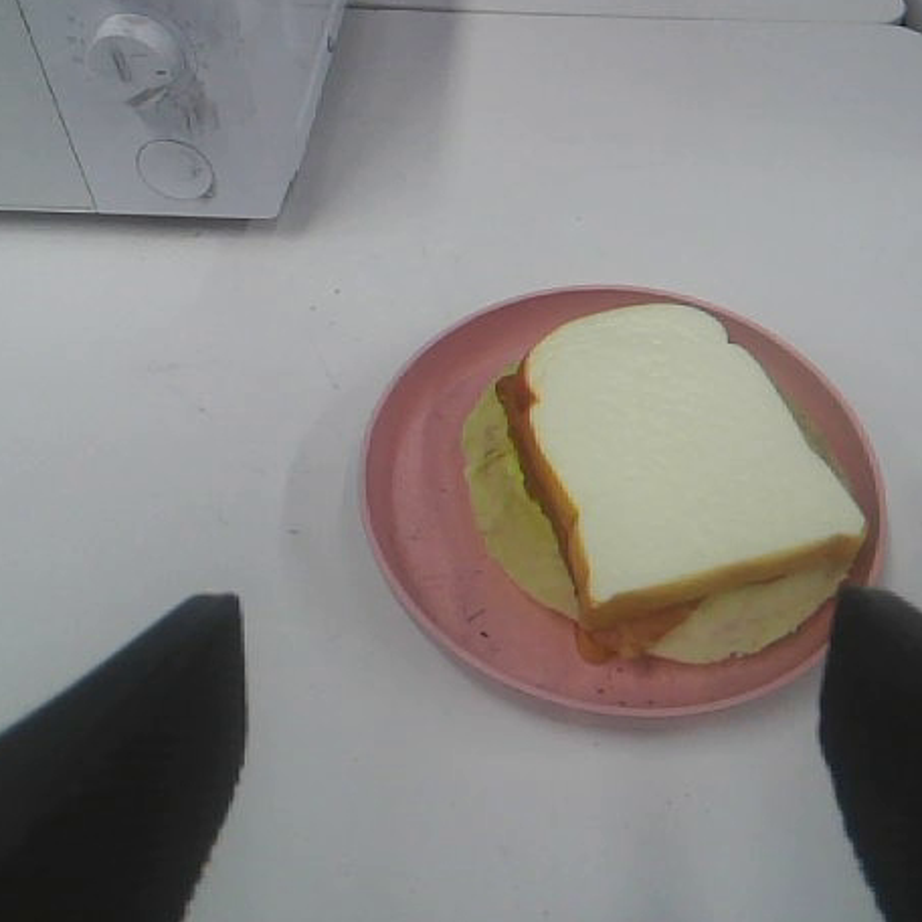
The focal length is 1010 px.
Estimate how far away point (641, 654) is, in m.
0.375
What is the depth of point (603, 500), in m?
0.366
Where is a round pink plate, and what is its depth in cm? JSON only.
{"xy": [447, 583], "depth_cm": 39.4}
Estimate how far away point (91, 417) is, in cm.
45.3
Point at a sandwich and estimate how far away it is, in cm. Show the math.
Pixel: (654, 492)
Edge pixels: (536, 347), (771, 640)
Span in the image = √((771 − 536)² + (640 − 347)²) = 376 px
Real span ≈ 14.6 cm
Depth = focal length × real span / span in the image = 1010 × 14.6 / 376 = 39.2 cm
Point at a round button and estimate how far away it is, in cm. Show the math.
Pixel: (174, 168)
Edge pixels: (138, 169), (211, 169)
Span in the image = 211 − 138 = 73 px
Real span ≈ 3.5 cm
Depth = focal length × real span / span in the image = 1010 × 3.5 / 73 = 48.4 cm
